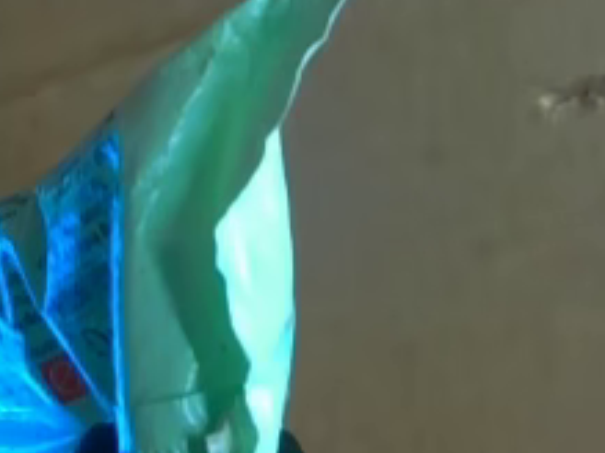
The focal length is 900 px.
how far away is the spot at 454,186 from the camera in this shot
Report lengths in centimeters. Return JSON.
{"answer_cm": 23.6}
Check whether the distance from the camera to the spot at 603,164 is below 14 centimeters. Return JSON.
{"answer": false}
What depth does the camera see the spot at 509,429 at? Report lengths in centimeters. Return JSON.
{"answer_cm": 24.9}
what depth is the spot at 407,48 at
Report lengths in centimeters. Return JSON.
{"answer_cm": 22.9}
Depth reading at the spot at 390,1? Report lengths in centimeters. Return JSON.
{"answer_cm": 22.7}
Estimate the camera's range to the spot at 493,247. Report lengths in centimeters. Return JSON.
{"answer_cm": 23.9}
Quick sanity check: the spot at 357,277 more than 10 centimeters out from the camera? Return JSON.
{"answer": true}
